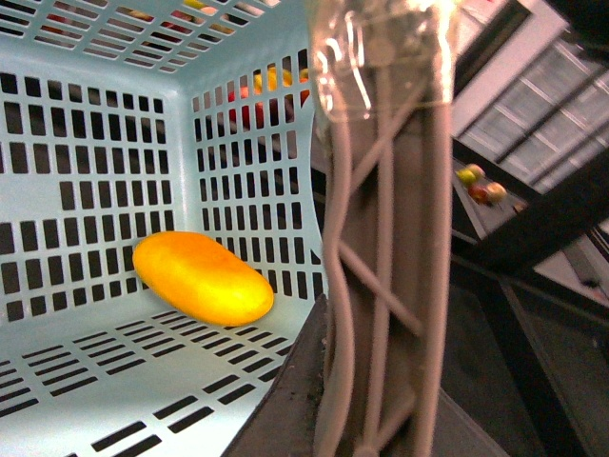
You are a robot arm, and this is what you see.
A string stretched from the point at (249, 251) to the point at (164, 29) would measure 0.178 m.
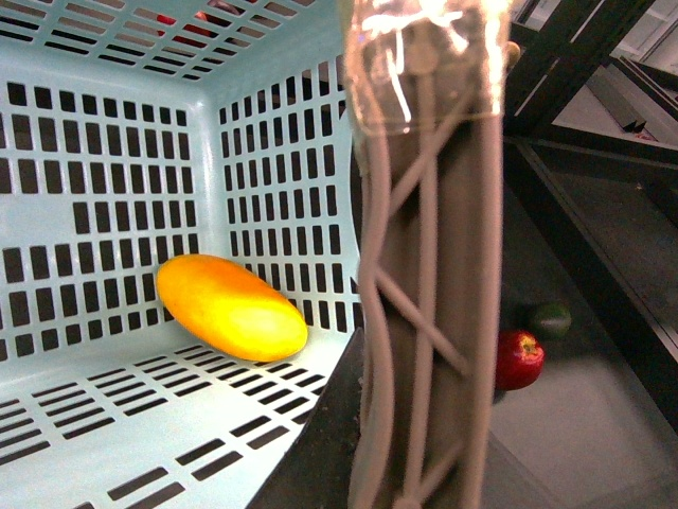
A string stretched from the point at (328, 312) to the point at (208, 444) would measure 0.128 m.
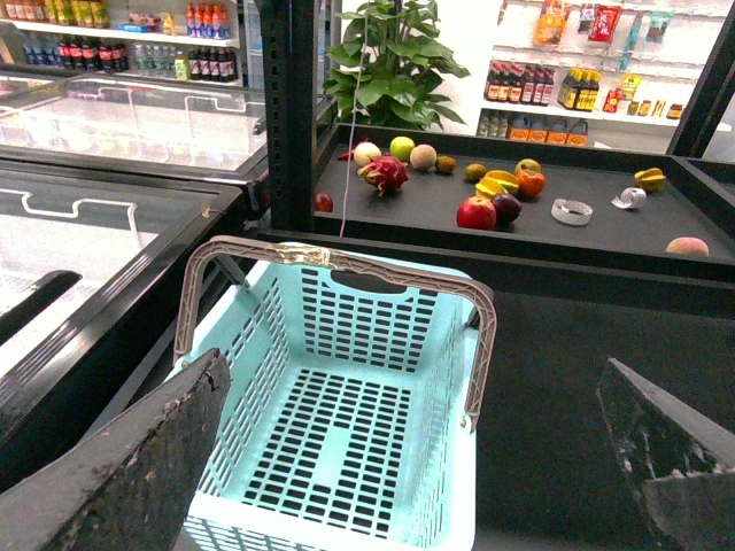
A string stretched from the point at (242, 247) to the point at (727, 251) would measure 1.272 m.
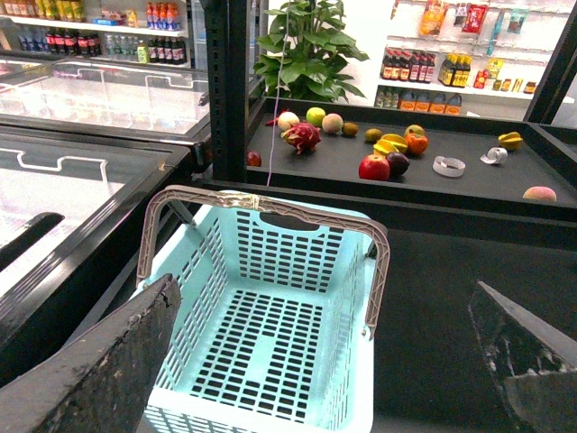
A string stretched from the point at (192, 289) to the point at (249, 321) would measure 0.136 m.
